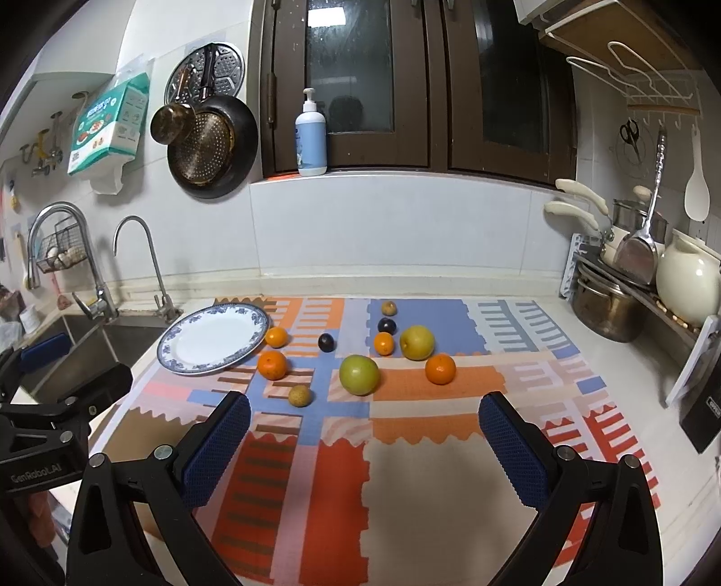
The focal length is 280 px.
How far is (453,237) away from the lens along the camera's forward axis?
533mm

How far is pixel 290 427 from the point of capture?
0.945ft

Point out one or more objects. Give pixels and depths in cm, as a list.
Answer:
- plate [212, 341]: 43.3 cm

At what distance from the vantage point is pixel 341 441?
0.892 ft

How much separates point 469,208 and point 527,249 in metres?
0.171

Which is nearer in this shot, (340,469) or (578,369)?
(340,469)

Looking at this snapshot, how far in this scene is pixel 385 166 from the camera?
53.0cm

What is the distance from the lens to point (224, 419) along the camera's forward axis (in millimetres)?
83

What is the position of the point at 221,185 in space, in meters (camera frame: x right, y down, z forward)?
(-0.286, -0.248, 0.460)

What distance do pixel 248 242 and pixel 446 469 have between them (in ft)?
1.790

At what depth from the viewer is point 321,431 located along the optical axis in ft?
0.930

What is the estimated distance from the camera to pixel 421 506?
20.2 cm

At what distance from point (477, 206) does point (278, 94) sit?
19.23 inches

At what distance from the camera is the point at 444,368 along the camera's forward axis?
1.090 feet

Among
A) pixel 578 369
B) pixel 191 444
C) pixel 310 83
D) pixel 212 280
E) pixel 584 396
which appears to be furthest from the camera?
pixel 212 280

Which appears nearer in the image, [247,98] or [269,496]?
[269,496]

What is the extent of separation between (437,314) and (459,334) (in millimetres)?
70

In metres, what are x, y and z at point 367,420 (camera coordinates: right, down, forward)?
(0.003, 0.125, 0.299)
